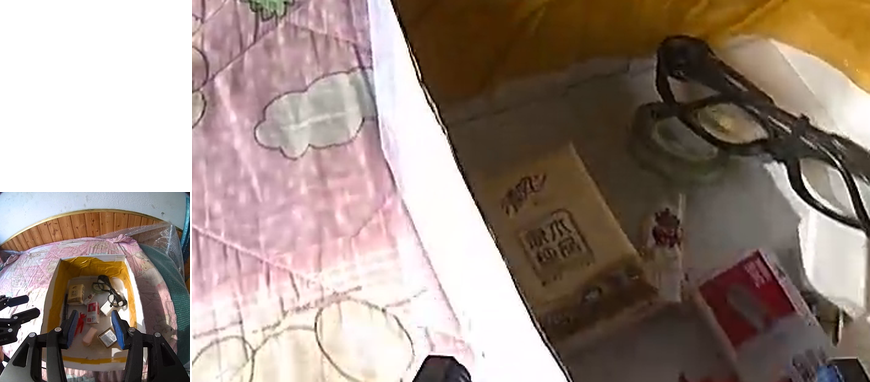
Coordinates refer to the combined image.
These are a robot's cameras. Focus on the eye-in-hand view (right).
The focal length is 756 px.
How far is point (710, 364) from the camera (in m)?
0.290
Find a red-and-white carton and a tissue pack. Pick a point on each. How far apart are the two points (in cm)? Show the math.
Red-and-white carton: at (759, 328), depth: about 28.8 cm
Tissue pack: at (563, 242), depth: about 28.0 cm
Gap across the image: about 8.2 cm
Depth gap = 28.8 - 28.0 = 0.8 cm
Straight-line distance = sqrt(gap across the image^2 + depth gap^2) = sqrt(8.2^2 + 0.8^2) = 8.2 cm
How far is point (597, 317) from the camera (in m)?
0.272
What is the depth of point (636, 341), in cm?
29.3
